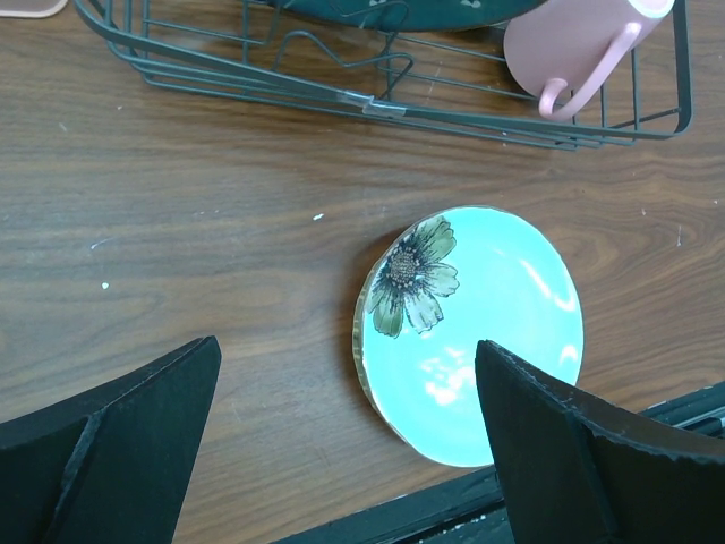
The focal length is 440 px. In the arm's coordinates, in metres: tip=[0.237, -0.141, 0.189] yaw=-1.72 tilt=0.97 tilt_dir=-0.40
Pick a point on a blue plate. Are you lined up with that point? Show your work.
Blue plate: pixel (471, 274)
Spot straight below the gripper: (266, 329)
Offset right in the image ≈ 0.159 m
Offset up in the image ≈ 0.043 m
Image right, in the arm's axes = (cos(yaw), sin(yaw)) = (cos(-1.72), sin(-1.72)) = (-0.149, -0.989)
Image up, in the arm's axes = (-sin(yaw), cos(yaw)) = (0.989, -0.149)
Move = offset right * image right + offset up * image up = 0.159 * (-0.149, -0.989) + 0.043 * (0.989, -0.149) = (0.019, -0.164) m
Goal = tip + move = (0.237, -0.141) + (0.019, -0.164) = (0.256, -0.305) m
Length of the move = sqrt(0.019^2 + (-0.164)^2) = 0.165 m
Lined up (within 0.02 m)? 0.165 >= 0.02, so no
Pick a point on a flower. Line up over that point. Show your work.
Flower: pixel (414, 277)
Spot straight below the gripper: (266, 329)
Offset right in the image ≈ 0.106 m
Offset up in the image ≈ 0.039 m
Image right, in the arm's axes = (cos(yaw), sin(yaw)) = (cos(-1.72), sin(-1.72)) = (-0.149, -0.989)
Image up, in the arm's axes = (-sin(yaw), cos(yaw)) = (0.989, -0.149)
Move = offset right * image right + offset up * image up = 0.106 * (-0.149, -0.989) + 0.039 * (0.989, -0.149) = (0.023, -0.111) m
Goal = tip + move = (0.237, -0.141) + (0.023, -0.111) = (0.260, -0.252) m
Length of the move = sqrt(0.023^2 + (-0.111)^2) = 0.113 m
Already lined up (within 0.02 m)? 0.113 >= 0.02, so no
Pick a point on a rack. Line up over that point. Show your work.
Rack: pixel (242, 50)
Spot straight below the gripper: (266, 329)
Offset right in the image ≈ -0.023 m
Offset up in the image ≈ 0.203 m
Image right, in the arm's axes = (cos(yaw), sin(yaw)) = (cos(-1.72), sin(-1.72)) = (-0.149, -0.989)
Image up, in the arm's axes = (-sin(yaw), cos(yaw)) = (0.989, -0.149)
Move = offset right * image right + offset up * image up = -0.023 * (-0.149, -0.989) + 0.203 * (0.989, -0.149) = (0.204, -0.007) m
Goal = tip + move = (0.237, -0.141) + (0.204, -0.007) = (0.441, -0.148) m
Length of the move = sqrt(0.204^2 + (-0.007)^2) = 0.204 m
Already lined up (within 0.02 m)? 0.204 >= 0.02, so no
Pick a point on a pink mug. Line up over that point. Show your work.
Pink mug: pixel (568, 44)
Spot straight below the gripper: (266, 329)
Offset right in the image ≈ 0.210 m
Offset up in the image ≈ 0.217 m
Image right, in the arm's axes = (cos(yaw), sin(yaw)) = (cos(-1.72), sin(-1.72)) = (-0.149, -0.989)
Image up, in the arm's axes = (-sin(yaw), cos(yaw)) = (0.989, -0.149)
Move = offset right * image right + offset up * image up = 0.210 * (-0.149, -0.989) + 0.217 * (0.989, -0.149) = (0.183, -0.240) m
Goal = tip + move = (0.237, -0.141) + (0.183, -0.240) = (0.420, -0.381) m
Length of the move = sqrt(0.183^2 + (-0.240)^2) = 0.302 m
Already lined up (within 0.02 m)? 0.302 >= 0.02, so no
